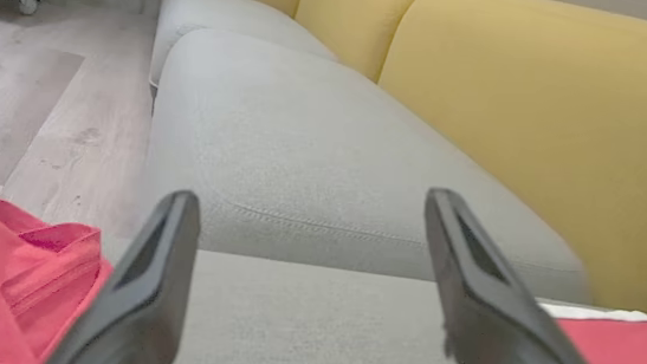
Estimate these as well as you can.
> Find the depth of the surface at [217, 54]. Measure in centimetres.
About 121.2 cm.
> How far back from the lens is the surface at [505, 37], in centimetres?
About 117.1 cm.
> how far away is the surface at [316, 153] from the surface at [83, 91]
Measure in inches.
About 51.2 in.
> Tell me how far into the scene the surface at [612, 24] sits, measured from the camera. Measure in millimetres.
About 980 mm.
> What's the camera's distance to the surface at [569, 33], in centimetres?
About 102.4 cm.
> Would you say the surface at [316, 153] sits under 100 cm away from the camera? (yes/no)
Yes.
